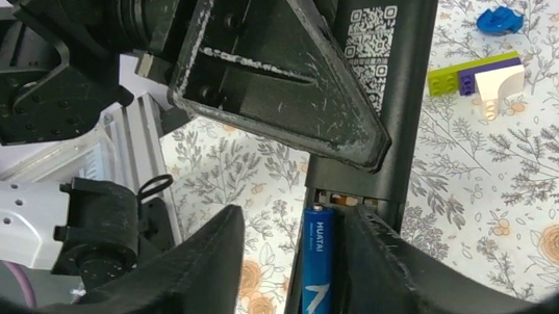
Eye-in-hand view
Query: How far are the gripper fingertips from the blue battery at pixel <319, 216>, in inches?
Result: It's 0.3 inches.
